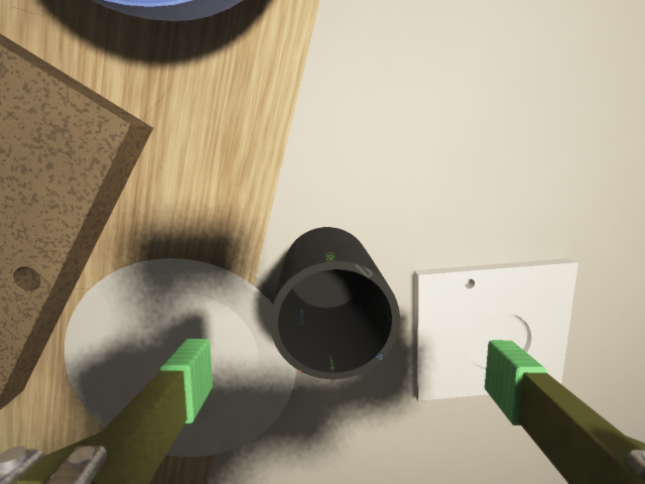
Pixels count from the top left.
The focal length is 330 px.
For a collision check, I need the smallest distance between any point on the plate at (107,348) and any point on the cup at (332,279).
1.1 cm

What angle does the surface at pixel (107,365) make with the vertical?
72°

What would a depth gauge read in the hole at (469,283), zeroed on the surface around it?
0.8 cm

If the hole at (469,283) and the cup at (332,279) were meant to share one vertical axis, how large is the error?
9.3 cm

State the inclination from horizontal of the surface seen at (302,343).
90°

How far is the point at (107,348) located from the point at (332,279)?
15.7 cm

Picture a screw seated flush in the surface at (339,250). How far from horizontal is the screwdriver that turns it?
1°

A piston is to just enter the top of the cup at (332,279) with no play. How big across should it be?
5.1 cm

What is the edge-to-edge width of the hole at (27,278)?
1.4 cm

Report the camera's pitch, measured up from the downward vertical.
15°

